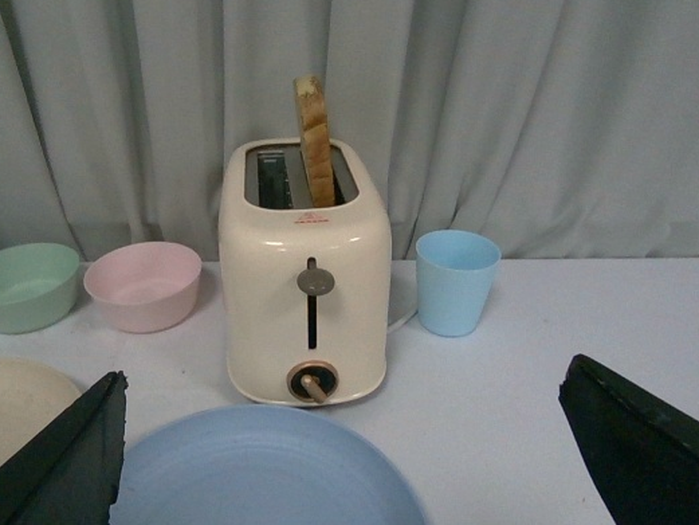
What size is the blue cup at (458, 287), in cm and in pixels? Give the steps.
Physical size ≈ 10.2 cm
Opposite edges: (458, 230), (458, 335)
Size in the image = 335 − 230 = 105 px
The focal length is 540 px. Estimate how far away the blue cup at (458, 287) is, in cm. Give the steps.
Depth = focal length × physical size / size in the image = 540 × 10.2 / 105 = 52.5 cm
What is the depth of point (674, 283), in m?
0.586
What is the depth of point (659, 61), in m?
0.493
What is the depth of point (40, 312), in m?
0.526
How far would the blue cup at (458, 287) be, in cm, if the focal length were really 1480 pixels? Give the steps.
Depth = focal length × physical size / size in the image = 1480 × 10.2 / 105 = 143.8 cm
